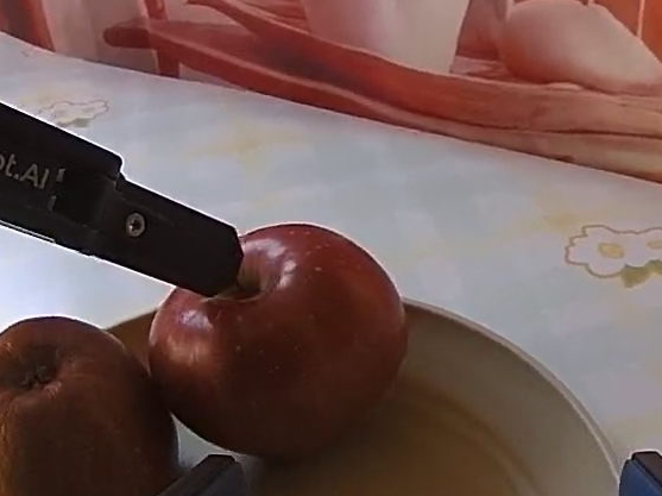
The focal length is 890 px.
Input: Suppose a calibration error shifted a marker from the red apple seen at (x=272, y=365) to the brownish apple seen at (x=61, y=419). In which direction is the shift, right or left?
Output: left
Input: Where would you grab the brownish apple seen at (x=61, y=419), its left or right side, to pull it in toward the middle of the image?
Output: right
